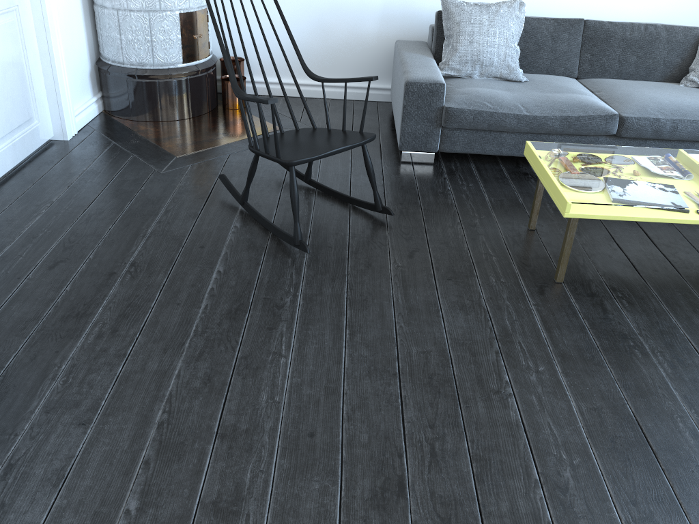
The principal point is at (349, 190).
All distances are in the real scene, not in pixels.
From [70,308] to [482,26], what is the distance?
8.80 ft

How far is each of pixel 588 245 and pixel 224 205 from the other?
1.68m

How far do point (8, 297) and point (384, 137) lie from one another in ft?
7.49

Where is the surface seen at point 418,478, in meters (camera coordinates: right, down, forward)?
(0.18, 0.75, 1.56)

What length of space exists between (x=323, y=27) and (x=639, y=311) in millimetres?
2831

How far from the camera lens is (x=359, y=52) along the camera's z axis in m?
4.29

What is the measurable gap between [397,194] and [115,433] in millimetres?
1781

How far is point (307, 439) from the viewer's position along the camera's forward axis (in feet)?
5.43

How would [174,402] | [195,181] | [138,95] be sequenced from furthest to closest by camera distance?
[138,95], [195,181], [174,402]

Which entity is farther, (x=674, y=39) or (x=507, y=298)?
(x=674, y=39)

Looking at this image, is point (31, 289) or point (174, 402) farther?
point (31, 289)

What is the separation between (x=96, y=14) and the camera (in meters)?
3.68

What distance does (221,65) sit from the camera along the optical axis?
4182mm

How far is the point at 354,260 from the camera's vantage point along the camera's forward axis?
2.48 metres

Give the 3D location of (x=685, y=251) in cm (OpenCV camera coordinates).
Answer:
(150, 27, 268)

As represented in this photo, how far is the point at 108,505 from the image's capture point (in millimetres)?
1453

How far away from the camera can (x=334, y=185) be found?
123 inches

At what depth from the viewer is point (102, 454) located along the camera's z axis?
1.58m

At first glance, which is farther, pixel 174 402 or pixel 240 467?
pixel 174 402

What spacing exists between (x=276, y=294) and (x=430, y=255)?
0.71m

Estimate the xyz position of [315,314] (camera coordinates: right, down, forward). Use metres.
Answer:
(-0.12, 0.44, 2.15)

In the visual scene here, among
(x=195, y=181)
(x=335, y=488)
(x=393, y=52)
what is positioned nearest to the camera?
(x=335, y=488)

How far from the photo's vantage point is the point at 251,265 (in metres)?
2.41
